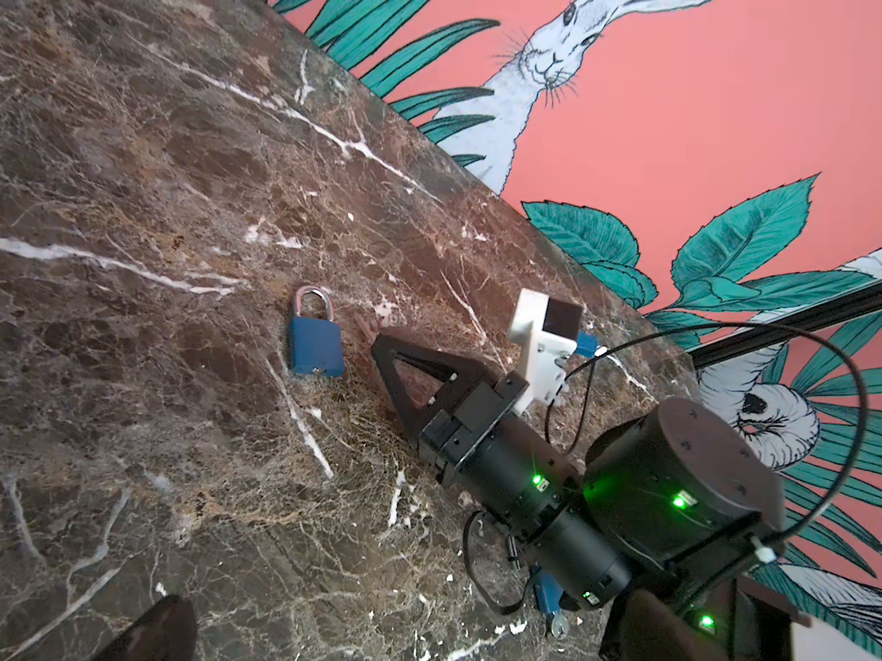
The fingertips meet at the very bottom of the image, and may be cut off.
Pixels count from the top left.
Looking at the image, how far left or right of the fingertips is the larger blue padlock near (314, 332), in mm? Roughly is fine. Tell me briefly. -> Around 60 millimetres left.
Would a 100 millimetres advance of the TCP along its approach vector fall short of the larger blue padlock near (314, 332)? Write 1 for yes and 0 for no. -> 1
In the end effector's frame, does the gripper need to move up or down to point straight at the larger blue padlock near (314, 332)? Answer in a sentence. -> Move the gripper down.
